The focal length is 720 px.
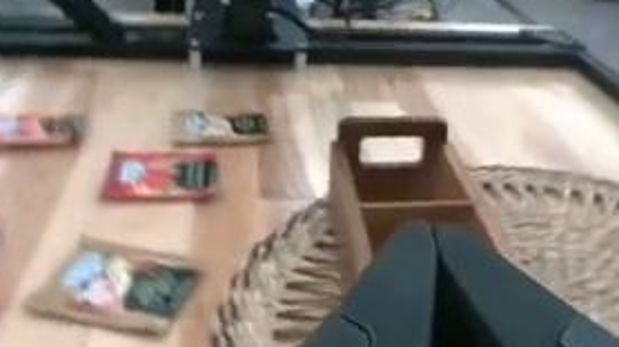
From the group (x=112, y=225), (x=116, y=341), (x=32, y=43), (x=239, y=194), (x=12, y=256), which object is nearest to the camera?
(x=116, y=341)

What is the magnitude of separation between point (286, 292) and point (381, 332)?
33.3cm

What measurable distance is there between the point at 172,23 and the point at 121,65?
11.4cm

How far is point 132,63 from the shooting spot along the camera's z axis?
72.9 cm

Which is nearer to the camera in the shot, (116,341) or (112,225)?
(116,341)

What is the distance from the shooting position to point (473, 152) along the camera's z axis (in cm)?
58.5

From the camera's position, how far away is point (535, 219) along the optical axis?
482mm

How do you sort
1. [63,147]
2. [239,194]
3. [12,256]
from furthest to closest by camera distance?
[63,147], [239,194], [12,256]

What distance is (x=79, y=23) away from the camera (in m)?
0.73

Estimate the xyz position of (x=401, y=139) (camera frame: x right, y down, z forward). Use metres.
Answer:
(0.060, -0.023, 0.465)

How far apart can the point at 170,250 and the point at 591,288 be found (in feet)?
0.81

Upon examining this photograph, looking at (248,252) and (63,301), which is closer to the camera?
(63,301)

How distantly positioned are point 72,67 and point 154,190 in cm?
27.4

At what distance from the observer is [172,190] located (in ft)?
1.65

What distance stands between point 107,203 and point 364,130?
0.18 m

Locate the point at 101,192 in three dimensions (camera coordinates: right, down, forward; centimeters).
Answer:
(-13.9, 1.2, 49.8)

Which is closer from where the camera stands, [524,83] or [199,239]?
[199,239]

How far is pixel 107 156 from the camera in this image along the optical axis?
1.793 ft

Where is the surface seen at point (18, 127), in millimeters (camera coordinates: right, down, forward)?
(-227, -37, 583)

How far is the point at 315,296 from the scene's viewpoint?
40.0 centimetres

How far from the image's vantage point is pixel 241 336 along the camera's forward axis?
1.206 ft

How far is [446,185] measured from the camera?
43.7 centimetres

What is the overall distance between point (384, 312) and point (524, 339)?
0.01 metres
